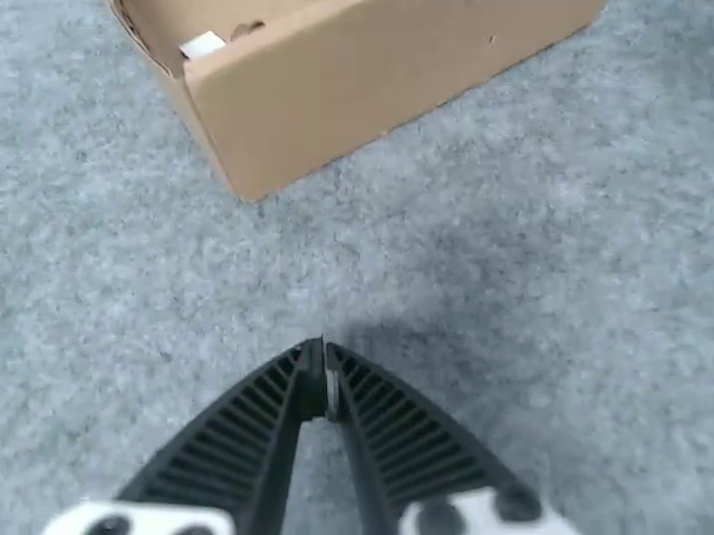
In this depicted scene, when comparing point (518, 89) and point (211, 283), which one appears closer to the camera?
point (211, 283)

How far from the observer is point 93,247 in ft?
0.64

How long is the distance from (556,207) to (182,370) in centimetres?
14.9

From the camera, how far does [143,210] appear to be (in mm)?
202

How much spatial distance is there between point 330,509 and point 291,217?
10.4 centimetres

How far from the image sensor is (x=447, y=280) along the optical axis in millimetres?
183

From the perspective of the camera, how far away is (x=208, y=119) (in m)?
0.16

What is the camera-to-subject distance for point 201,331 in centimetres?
17.8

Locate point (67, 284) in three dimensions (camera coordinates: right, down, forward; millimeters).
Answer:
(-107, 6, 188)

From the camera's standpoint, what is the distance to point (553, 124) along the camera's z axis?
0.694 feet

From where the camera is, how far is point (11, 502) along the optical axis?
156mm

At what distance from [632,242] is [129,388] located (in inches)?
7.28

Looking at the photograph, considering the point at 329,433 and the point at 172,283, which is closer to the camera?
the point at 329,433

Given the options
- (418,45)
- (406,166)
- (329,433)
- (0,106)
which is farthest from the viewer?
(0,106)

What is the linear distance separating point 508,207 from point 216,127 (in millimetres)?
111

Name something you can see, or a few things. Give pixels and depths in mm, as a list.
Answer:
- box [368,67]: 176 mm

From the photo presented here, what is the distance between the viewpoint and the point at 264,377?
0.11m

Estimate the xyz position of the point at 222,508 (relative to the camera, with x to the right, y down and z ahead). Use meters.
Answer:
(-0.021, 0.037, 0.078)
